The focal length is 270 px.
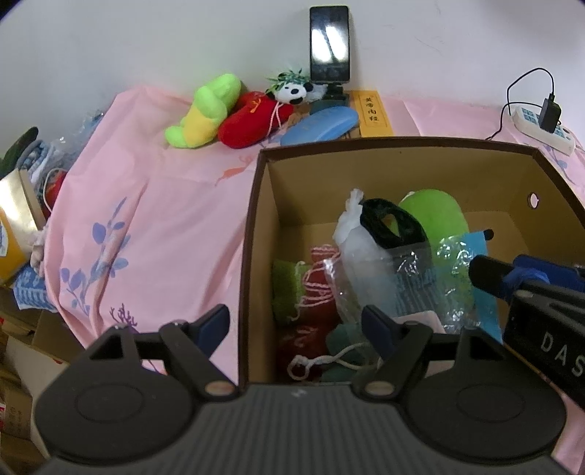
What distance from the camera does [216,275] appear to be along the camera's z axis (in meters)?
0.30

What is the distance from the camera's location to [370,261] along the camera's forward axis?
0.22 m

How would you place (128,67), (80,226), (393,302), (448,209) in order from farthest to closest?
(128,67)
(80,226)
(448,209)
(393,302)

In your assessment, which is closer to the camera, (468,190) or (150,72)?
(468,190)

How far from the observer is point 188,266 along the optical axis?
1.039ft

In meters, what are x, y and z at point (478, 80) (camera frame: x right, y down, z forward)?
(0.401, -0.366, 0.439)

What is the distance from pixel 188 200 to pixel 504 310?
17.30 inches

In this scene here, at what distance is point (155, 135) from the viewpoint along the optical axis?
485mm

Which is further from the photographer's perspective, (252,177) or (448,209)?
(252,177)

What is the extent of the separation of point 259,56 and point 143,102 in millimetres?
287

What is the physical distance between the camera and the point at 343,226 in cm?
26.0

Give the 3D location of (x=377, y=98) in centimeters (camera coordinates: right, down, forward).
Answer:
(16.0, -30.2, 49.8)

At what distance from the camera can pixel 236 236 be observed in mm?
330

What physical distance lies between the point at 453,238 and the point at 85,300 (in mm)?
457

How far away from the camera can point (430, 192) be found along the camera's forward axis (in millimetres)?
239

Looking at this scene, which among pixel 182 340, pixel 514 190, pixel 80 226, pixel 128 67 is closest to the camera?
pixel 182 340

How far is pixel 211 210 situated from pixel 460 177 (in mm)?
323

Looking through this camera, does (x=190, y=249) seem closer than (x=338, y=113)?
Yes

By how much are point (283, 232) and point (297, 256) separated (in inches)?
1.41

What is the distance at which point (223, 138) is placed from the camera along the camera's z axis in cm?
43.9

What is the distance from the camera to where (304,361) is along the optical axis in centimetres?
19.2

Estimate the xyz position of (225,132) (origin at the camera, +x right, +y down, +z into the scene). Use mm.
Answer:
(-133, -190, 434)

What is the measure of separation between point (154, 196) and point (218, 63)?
336mm
